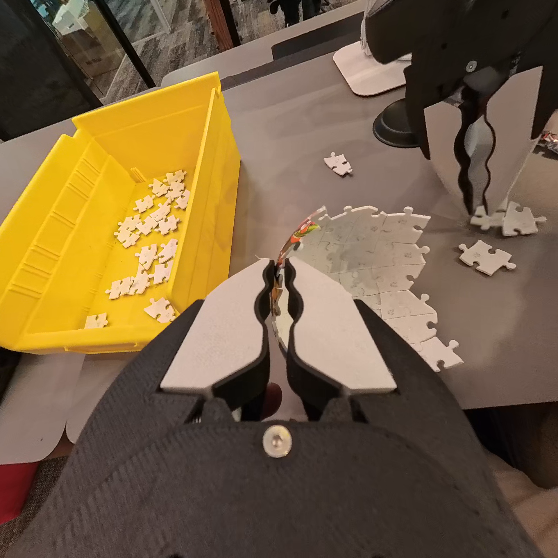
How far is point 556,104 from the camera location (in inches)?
5.56

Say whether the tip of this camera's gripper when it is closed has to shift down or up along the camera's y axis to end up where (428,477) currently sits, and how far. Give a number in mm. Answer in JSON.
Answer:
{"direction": "down", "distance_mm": 48}

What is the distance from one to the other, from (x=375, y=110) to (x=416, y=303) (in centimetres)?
30.0

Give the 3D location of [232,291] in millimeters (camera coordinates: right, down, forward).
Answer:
(-20, 5, 99)

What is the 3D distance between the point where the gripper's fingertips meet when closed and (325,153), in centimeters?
24.2

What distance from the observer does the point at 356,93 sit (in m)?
0.352

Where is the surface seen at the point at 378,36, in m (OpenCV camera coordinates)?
(0.049, -0.118, 0.114)

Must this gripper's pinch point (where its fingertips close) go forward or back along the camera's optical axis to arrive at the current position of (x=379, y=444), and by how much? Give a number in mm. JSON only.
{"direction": "back", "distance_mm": 94}

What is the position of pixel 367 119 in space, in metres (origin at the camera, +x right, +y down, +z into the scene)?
(0.123, -0.223, 0.326)

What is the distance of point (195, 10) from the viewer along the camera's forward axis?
3.067m

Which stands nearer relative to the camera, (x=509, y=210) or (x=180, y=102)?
(x=509, y=210)

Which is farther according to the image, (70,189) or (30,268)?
(70,189)

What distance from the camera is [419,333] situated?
0.563ft

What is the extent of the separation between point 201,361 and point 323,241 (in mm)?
126

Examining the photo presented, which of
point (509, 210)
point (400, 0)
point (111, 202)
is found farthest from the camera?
point (111, 202)

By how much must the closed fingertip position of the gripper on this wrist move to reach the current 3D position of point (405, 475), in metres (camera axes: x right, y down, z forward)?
(0.024, 0.047, -0.099)

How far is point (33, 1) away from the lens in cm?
287.3

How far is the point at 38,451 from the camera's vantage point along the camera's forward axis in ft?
0.788

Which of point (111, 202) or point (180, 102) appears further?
point (111, 202)

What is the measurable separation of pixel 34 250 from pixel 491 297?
43.9 centimetres

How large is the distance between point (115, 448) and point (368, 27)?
18.9 centimetres

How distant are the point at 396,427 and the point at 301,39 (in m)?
0.674

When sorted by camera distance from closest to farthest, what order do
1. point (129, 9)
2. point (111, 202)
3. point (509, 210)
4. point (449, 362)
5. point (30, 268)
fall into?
1. point (449, 362)
2. point (509, 210)
3. point (30, 268)
4. point (111, 202)
5. point (129, 9)

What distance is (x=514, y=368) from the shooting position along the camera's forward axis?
169mm

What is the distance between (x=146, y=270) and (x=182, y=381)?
0.274 meters

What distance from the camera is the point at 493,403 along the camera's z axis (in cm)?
16.3

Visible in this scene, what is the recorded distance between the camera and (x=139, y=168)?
0.368m
